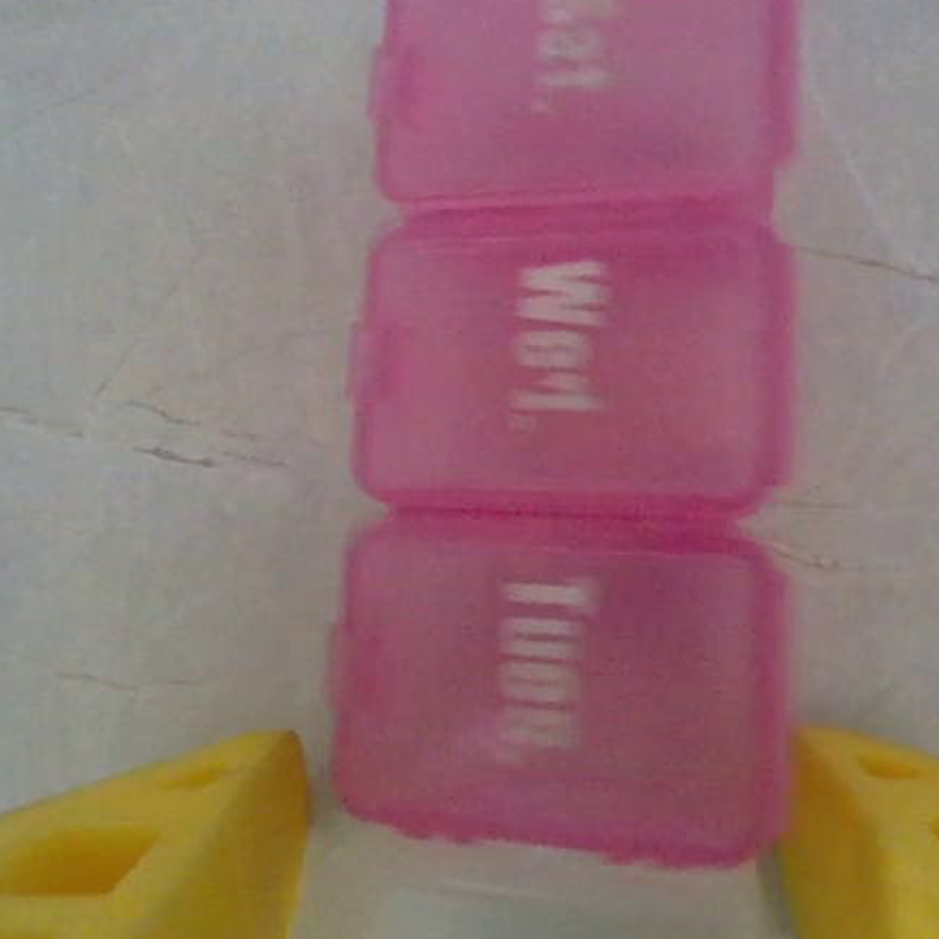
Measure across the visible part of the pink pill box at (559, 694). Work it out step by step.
Real size ≈ 2.8 cm
Edges: (555, 845), (565, 519)
Size in pixels = √((565 - 555)² + (845 - 519)²) = 326 px
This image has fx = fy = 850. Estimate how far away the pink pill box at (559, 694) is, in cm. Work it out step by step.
Depth = focal length × real size / size in pixels = 850 × 2.8 / 326 = 7.3 cm
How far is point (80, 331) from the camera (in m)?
0.102
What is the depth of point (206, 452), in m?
0.100
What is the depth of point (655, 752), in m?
0.074
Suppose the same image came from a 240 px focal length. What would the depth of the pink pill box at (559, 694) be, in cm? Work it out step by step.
Depth = focal length × real size / size in pixels = 240 × 2.8 / 326 = 2.1 cm
